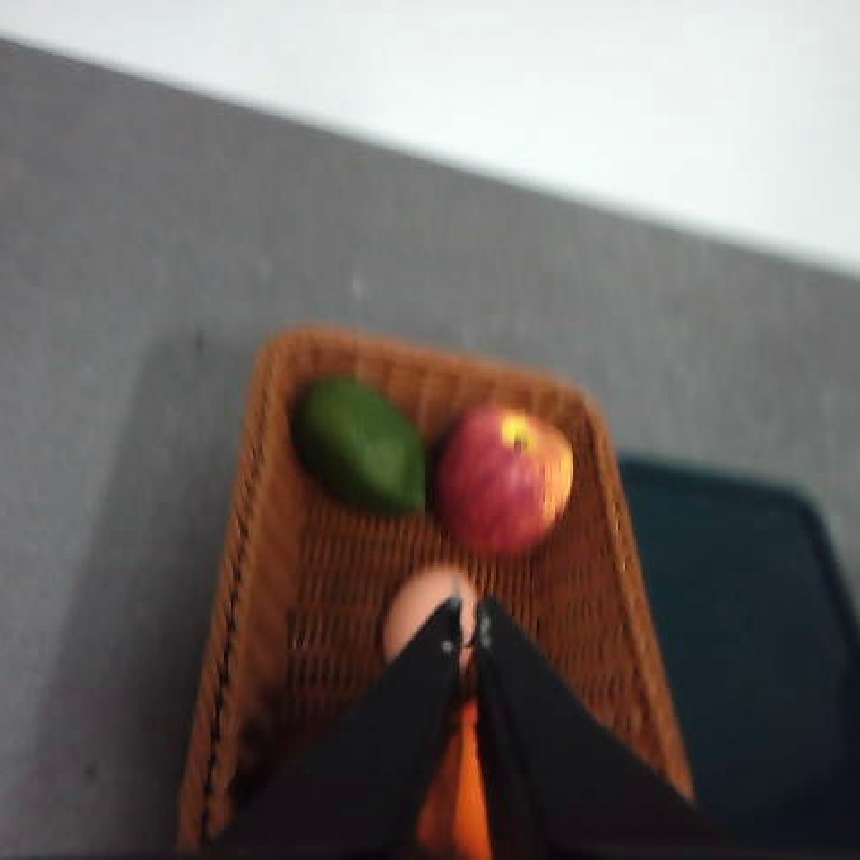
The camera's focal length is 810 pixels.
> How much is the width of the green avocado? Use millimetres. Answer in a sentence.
To fit around the green avocado, the fingers should spread 65 millimeters.
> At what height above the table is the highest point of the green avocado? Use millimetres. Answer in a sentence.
The top of the green avocado is 67 millimeters above the table.
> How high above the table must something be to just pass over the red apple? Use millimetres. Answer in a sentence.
Measured up from the table, the highest point of the red apple is at 83 millimeters.
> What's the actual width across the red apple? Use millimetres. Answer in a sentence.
To fit around the red apple, the fingers should spread 68 millimeters.
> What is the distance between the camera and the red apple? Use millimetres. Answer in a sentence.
Measured from the camera, the red apple is 398 millimeters away.
